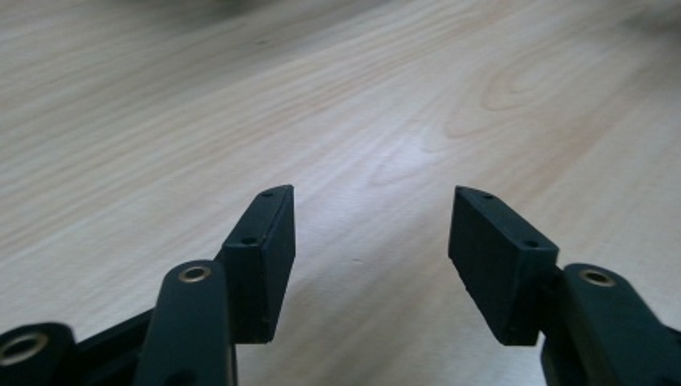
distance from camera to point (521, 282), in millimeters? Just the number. 69
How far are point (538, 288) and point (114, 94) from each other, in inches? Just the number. 7.5
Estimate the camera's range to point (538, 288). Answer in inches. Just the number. 2.7
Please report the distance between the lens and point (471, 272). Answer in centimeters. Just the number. 8.9
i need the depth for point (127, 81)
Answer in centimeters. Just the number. 17.2
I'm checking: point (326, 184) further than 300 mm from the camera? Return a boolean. false
